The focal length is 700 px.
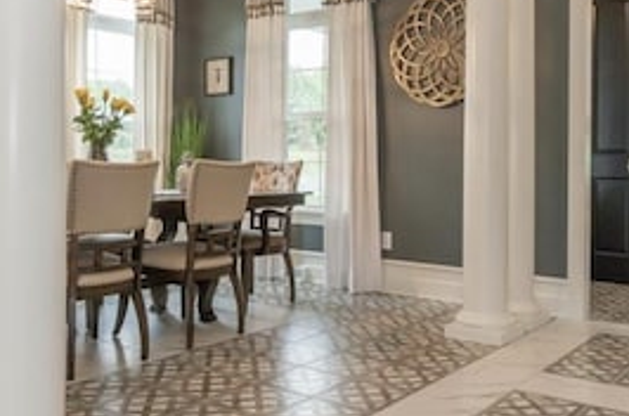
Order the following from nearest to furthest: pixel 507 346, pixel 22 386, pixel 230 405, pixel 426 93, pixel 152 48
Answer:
pixel 22 386 < pixel 230 405 < pixel 507 346 < pixel 426 93 < pixel 152 48

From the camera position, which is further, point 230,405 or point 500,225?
point 500,225

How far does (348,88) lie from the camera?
526cm

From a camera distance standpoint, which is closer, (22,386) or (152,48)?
(22,386)

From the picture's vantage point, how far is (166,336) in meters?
3.92

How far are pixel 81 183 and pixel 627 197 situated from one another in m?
4.37

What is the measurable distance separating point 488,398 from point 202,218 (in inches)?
65.7

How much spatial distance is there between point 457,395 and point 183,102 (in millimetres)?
4231

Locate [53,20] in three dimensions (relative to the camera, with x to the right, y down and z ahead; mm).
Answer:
(-615, -446, 1637)

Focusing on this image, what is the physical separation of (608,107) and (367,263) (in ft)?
7.95

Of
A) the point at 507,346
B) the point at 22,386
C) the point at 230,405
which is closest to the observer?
the point at 22,386

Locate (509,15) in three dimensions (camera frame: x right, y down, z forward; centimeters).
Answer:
(113, -112, 395)

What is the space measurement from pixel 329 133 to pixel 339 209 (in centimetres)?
61

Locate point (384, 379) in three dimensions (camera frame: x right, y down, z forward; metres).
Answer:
(0.32, 0.77, 3.20)

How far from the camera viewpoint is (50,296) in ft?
5.54

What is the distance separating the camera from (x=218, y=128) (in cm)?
627

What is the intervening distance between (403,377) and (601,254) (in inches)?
127

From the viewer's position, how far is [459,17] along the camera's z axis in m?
4.74

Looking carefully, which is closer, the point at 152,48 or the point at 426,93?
the point at 426,93

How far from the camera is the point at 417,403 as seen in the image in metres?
2.89

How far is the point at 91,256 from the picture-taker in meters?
3.38

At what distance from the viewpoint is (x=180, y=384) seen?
311 cm

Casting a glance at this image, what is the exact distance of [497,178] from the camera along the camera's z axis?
3.89m
